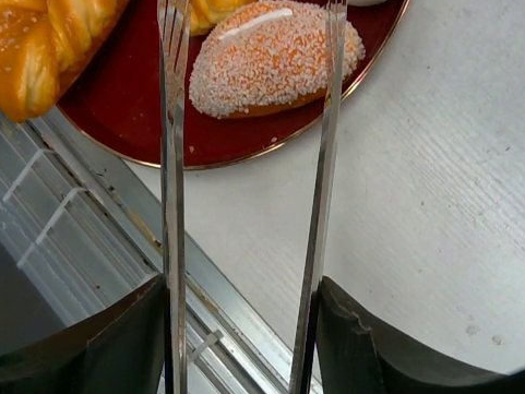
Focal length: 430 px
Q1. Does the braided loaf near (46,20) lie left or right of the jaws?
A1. left

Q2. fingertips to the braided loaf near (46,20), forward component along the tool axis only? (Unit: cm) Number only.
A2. 22.2

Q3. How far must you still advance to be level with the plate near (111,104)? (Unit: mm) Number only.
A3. 213

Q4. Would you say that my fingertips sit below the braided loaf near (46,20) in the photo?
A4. yes

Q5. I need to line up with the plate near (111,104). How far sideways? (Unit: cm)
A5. left by 11.4

